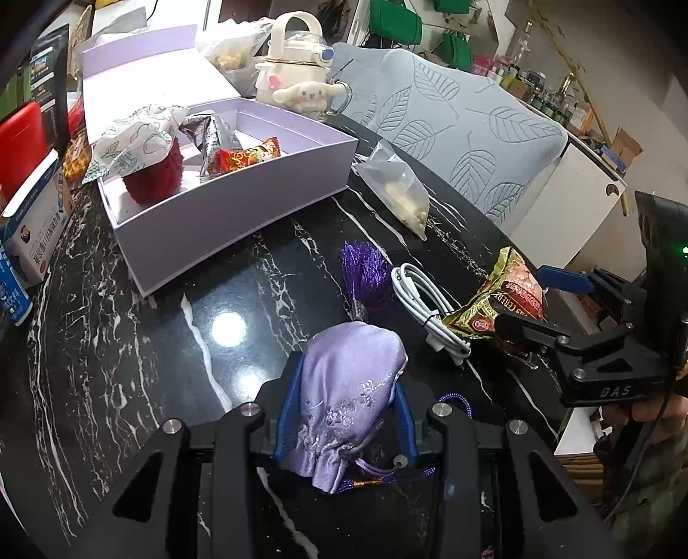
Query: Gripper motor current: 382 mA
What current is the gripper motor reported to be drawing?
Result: 382 mA
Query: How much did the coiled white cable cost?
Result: Can't tell from the photo
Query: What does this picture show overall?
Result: A gripper holds a small lilac satin pouch over a dark marble-look table with an open box, snack packets and a coiled cable, while a second gripper is held at the right.
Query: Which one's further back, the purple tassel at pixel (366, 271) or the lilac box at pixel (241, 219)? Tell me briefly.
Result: Looks like the lilac box.
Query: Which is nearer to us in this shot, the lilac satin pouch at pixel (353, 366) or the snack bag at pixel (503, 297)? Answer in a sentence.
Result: The lilac satin pouch is nearer.
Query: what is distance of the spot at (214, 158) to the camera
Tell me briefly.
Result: Around 21.3 centimeters.
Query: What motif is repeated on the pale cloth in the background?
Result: Leaves
